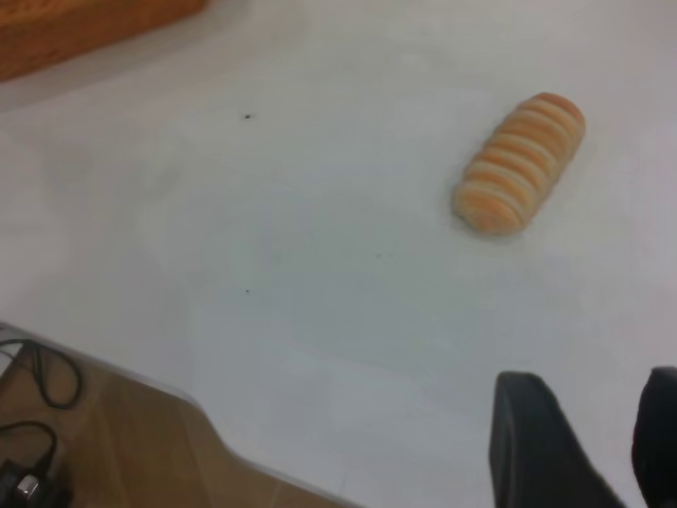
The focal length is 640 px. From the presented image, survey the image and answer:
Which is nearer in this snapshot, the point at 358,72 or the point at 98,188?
the point at 98,188

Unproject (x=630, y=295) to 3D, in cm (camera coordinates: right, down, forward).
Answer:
(21.9, 2.7, 47.8)

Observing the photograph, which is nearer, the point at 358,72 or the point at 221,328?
the point at 221,328

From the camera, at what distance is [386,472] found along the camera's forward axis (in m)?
0.411

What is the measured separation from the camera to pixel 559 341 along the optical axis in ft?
1.505

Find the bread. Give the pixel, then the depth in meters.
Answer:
[520,164], 0.488 meters

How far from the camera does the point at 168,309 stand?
463mm

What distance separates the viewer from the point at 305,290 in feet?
1.552

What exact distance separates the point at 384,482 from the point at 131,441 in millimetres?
1006

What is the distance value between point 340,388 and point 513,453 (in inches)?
13.61

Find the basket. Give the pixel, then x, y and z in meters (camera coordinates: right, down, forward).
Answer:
(63, 33), at (-0.230, -0.192, 0.554)

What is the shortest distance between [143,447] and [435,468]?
1.005 meters

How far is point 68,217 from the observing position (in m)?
0.498

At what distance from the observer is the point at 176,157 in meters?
0.530

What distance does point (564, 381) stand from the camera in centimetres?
44.4

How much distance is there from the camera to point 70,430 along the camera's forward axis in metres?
1.300

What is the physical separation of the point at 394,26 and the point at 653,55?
0.242 m

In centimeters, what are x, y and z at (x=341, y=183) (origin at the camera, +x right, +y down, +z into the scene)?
(0.6, -6.1, 52.2)

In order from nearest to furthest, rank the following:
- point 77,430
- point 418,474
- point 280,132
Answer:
point 418,474
point 280,132
point 77,430
